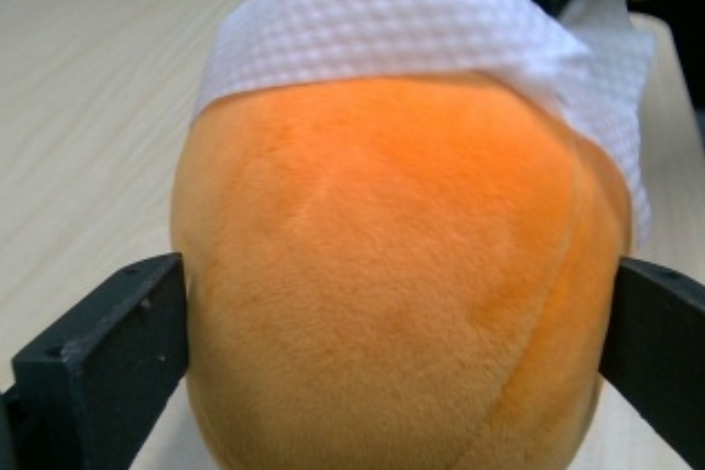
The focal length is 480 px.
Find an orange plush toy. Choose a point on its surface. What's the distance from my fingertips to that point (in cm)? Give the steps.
Where the fingertips would meet: pixel (390, 252), depth ≈ 11.2 cm
Orange plush toy: pixel (402, 211), depth ≈ 7.7 cm
Ahead = object depth - fingertip depth = 7.7 - 11.2 = -3.5 cm
Right of the fingertips ≈ -0.1 cm
Down from the fingertips ≈ -0.7 cm
Distance = √(ahead² + right² + down²) = √((-3.5)² + (-0.1)² + (-0.7)²) = 3.6 cm
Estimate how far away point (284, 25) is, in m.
0.089
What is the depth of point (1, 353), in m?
0.184
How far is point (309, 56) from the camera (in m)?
0.088
